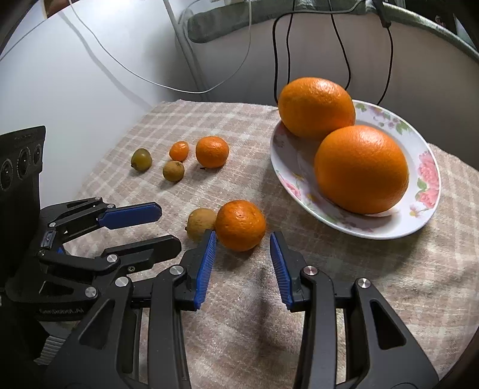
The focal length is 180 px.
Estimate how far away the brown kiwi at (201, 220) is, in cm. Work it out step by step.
True size ≈ 2.9 cm
Edge pixels: (186, 232), (214, 211)
Apparent size = sqrt((214 - 186)^2 + (232 - 211)^2) = 35 px
Depth = focal length * true size / apparent size = 180 * 2.9 / 35 = 14.9 cm
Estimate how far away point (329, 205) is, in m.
0.124
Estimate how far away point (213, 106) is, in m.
0.303
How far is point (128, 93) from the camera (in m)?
0.328
